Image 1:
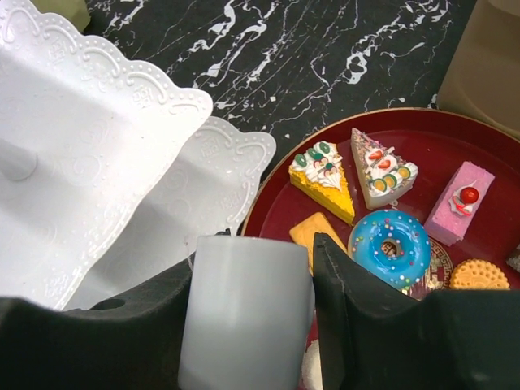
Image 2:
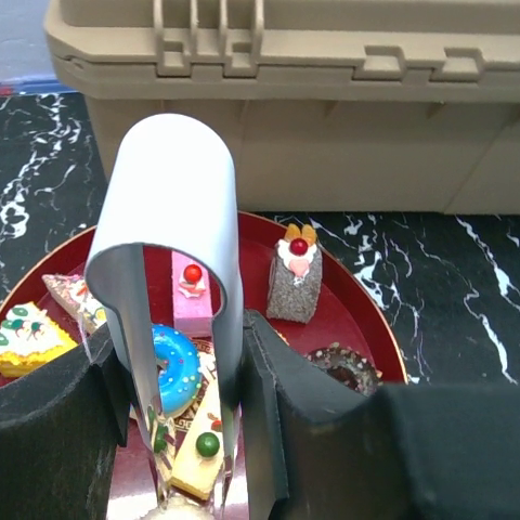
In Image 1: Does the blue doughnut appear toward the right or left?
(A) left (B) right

B

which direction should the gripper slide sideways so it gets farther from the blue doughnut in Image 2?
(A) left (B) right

B

